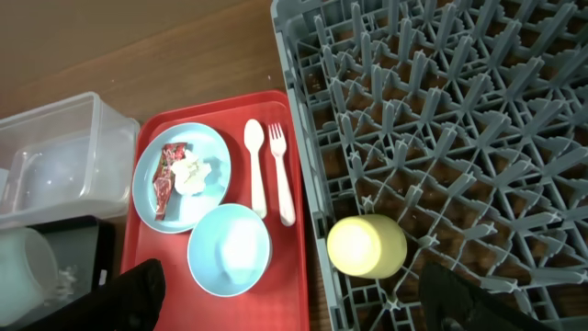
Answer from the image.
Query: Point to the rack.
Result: (441, 119)
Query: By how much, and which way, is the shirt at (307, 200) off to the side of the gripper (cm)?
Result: I'd need a view that shows the shirt, and this one doesn't.
